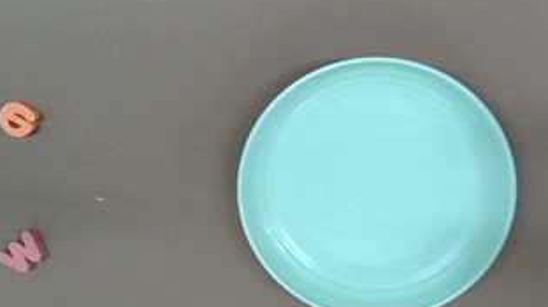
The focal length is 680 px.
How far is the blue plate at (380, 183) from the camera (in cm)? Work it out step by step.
Real size ≈ 19.8 cm
Opposite edges: (237, 189), (515, 189)
Size in the image = 515 − 237 = 278 px
Depth = focal length × real size / size in the image = 680 × 19.8 / 278 = 48.4 cm
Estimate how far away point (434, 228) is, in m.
0.511
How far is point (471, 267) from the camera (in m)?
0.505
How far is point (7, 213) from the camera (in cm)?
51.8
